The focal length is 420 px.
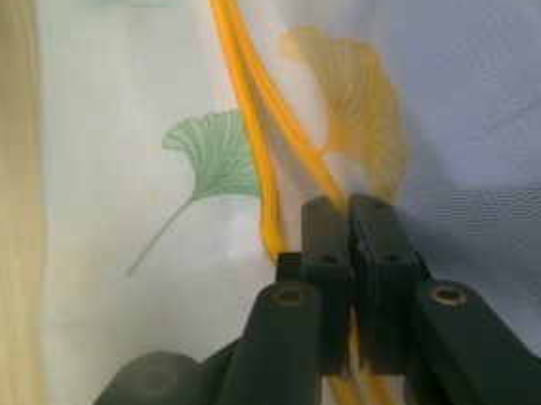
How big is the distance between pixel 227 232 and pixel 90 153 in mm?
78

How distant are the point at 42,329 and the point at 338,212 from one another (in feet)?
0.381

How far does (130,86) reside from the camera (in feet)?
0.544

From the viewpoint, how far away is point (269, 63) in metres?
0.140

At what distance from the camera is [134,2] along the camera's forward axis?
17.7 cm

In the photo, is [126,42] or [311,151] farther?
[126,42]

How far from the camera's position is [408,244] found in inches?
3.07

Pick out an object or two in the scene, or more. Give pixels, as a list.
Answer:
- ginkgo-printed mesh bag (511, 99)

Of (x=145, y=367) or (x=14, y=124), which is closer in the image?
(x=145, y=367)

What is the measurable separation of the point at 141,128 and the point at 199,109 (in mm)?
25

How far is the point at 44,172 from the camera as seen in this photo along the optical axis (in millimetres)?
167

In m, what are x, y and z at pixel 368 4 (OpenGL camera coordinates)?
(0.029, 0.059, -0.121)

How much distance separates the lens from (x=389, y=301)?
73 millimetres

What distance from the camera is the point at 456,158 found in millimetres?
88

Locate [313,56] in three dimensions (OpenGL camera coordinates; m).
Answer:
(0.014, 0.046, -0.128)

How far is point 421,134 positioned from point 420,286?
0.045 meters

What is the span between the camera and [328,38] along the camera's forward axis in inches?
5.04

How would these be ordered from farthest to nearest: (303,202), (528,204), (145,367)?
(303,202) > (528,204) > (145,367)
